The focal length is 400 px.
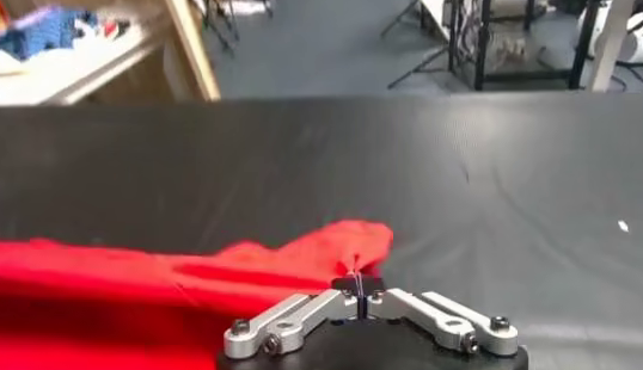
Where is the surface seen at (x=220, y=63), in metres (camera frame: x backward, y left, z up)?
(-3.244, 0.818, 0.984)

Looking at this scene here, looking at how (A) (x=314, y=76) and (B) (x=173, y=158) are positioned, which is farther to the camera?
(A) (x=314, y=76)

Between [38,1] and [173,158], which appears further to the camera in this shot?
[38,1]

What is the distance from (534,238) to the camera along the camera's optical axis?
1.010ft

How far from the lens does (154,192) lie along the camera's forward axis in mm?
437

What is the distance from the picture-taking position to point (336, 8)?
13.256ft

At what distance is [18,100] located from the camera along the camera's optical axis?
0.76 meters

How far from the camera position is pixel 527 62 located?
2.40 meters

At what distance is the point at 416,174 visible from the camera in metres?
0.39

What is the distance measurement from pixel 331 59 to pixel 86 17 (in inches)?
85.27

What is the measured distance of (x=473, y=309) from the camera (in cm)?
26.8

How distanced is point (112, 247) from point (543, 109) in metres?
0.49

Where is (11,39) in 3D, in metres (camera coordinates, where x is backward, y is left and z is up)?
(-0.903, 0.690, 0.323)

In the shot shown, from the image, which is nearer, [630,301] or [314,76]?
[630,301]

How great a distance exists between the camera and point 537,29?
2818 mm

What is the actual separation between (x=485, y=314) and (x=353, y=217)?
139 millimetres

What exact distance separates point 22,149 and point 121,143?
0.16 meters
